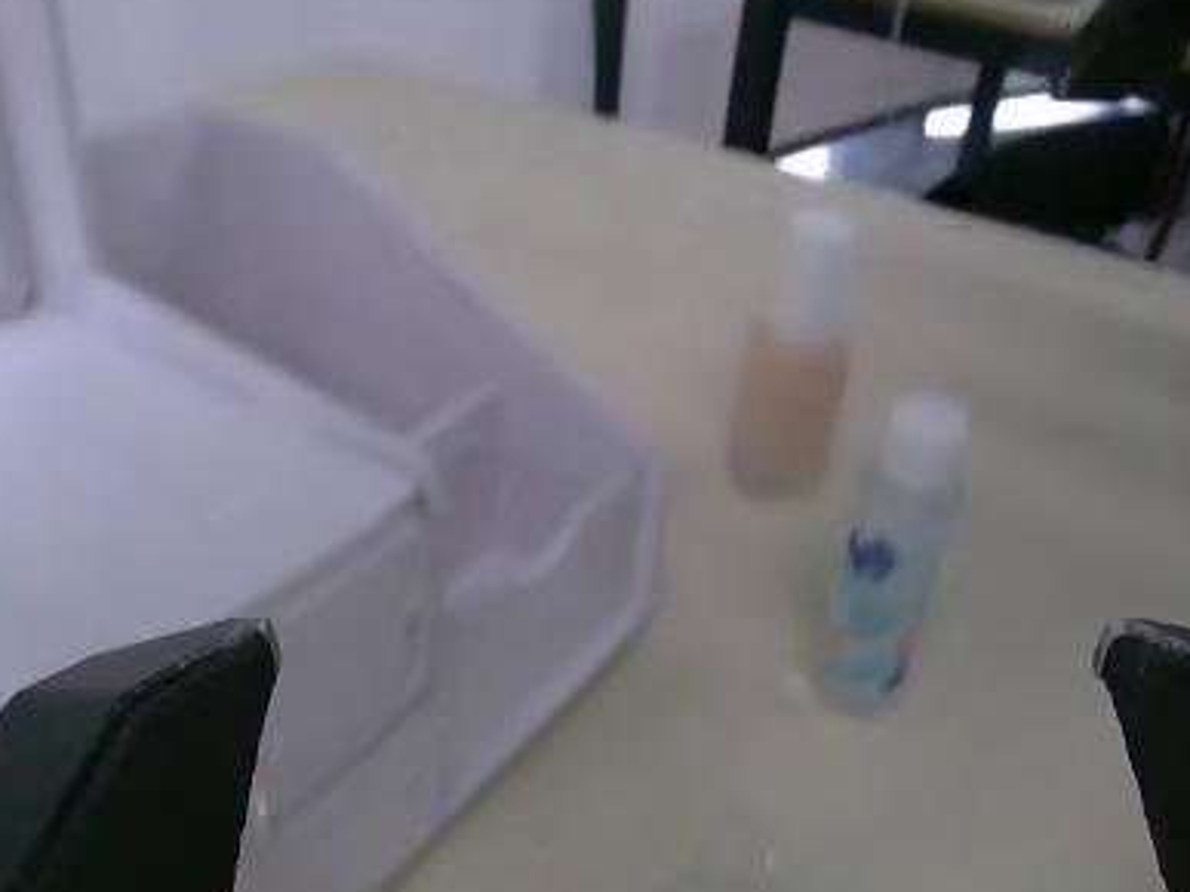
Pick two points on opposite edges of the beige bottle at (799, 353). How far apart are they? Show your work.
Actual size ≈ 3.9 cm
Edge pixels: (748, 342), (847, 364)
Apparent size = √((847 − 748)² + (364 − 342)²) = 101 px
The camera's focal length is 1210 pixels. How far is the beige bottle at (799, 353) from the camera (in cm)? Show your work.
Distance from the camera = focal length × actual size ÷ apparent size = 1210 × 3.9 ÷ 101 = 46.7 cm
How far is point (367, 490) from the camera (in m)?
0.29
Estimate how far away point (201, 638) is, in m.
0.09
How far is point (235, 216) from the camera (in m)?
0.42
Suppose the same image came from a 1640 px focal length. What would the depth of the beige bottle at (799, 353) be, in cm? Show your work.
Distance from the camera = focal length × actual size ÷ apparent size = 1640 × 3.9 ÷ 101 = 63.3 cm
